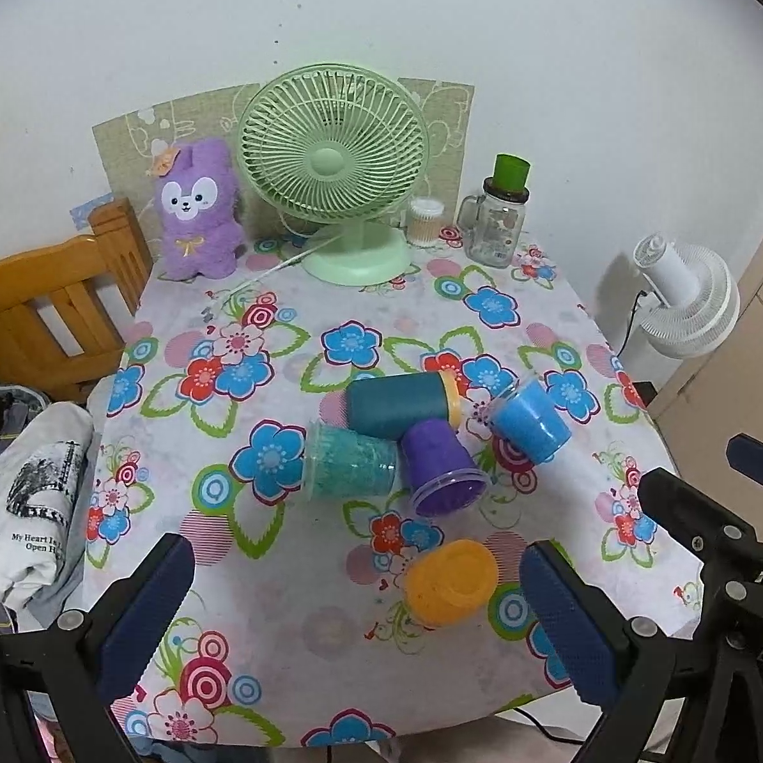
Regardless of apparent size in the photo, which is smaller, the purple cup at (444, 479) or the purple plush toy? -> purple cup
Is the small container at (344, 464) wider than what fits between fingers that open to 200 millimetres? Yes or no? -> No.
Across the image, toward the purple plush toy, which way does the blue cup at (526, 418) need to go? Left or right? -> left
What vertical direction in the picture is the purple cup at (444, 479) from the purple plush toy, up or down? -> down
Find the purple plush toy in the image. Is the purple cup at (444, 479) to the right or left of it? -> right
The small container at (344, 464) is where the purple plush toy has to end up. Which way does it move, left or right? -> right
